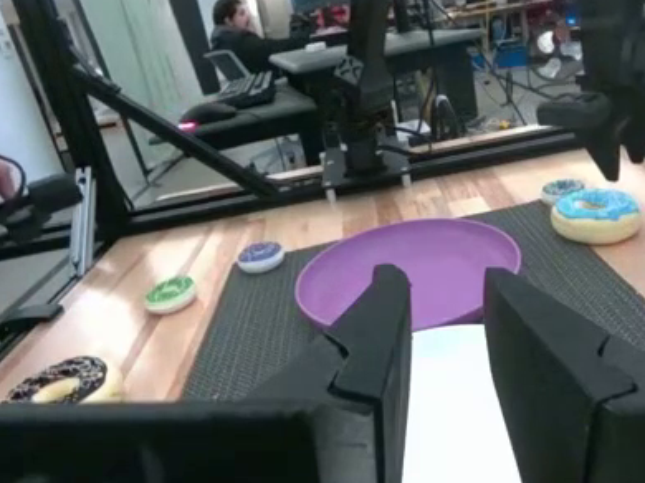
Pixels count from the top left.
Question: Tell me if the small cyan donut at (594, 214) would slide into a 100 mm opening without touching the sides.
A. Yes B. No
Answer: A. Yes

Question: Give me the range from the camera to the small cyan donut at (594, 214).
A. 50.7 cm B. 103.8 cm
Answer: A. 50.7 cm

